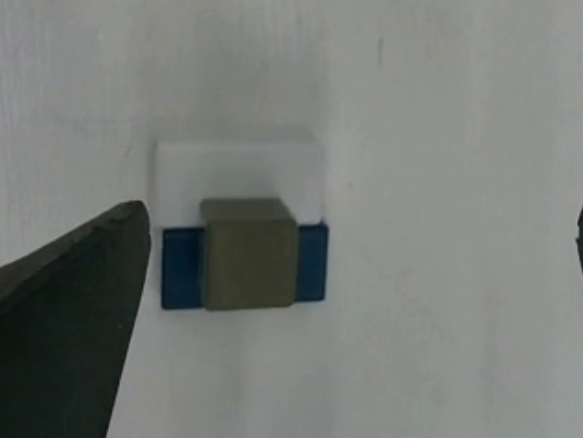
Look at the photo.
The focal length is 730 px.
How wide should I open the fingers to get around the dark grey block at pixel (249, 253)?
1.2 in

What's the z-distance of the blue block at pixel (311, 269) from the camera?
10.4 in

